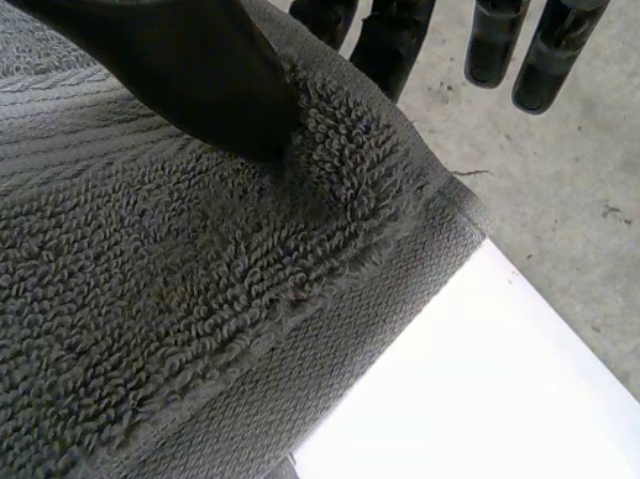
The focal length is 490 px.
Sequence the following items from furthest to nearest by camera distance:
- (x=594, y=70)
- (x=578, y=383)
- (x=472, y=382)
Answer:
(x=594, y=70), (x=578, y=383), (x=472, y=382)

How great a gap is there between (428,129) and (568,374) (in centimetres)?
28.2

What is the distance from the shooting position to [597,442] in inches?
11.83

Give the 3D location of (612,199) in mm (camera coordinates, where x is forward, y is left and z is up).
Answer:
(452, -282, 39)

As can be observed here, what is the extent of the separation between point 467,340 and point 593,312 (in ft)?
0.934

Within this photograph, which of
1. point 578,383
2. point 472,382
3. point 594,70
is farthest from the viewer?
point 594,70

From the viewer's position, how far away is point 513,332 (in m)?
0.336

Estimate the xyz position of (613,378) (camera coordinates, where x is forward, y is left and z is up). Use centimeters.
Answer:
(46.8, -28.8, -13.7)

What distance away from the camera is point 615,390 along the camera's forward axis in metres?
0.438

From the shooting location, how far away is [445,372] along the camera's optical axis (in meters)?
0.227

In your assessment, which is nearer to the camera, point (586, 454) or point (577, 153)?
point (586, 454)

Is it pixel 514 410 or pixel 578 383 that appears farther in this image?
pixel 578 383

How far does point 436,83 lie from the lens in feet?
1.667

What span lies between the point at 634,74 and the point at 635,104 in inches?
1.07

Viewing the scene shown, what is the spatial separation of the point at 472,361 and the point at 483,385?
15mm

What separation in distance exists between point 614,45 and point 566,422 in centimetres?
34.8

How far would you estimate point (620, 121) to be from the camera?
1.435ft

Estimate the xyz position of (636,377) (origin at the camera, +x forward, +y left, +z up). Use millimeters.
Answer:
(470, -313, -137)

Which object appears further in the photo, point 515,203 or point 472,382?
point 515,203

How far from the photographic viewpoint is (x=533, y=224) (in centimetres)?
48.9

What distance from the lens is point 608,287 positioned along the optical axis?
1.535 ft

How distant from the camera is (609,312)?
47.1 cm

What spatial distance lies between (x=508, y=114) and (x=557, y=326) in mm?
215
